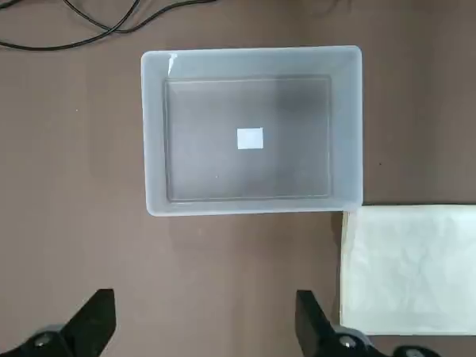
sideways and up-down gripper shift to the small white label at (249,138) - 0.048 m to the right / 0.100 m up.
forward distance from the gripper tips along the gripper's axis to the small white label at (249,138) - 0.415 m.
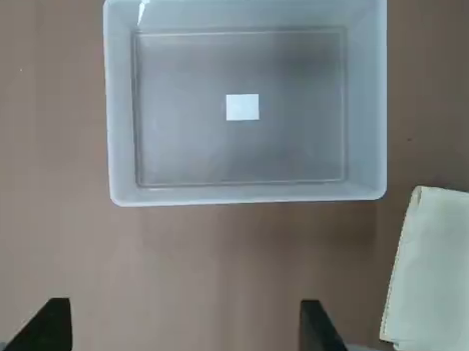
sideways and up-down gripper shift to the small white label at (243,106) - 0.050 m to the right / 0.103 m up.
forward distance from the gripper tips along the gripper's axis to the small white label at (243,106) - 0.409 m.
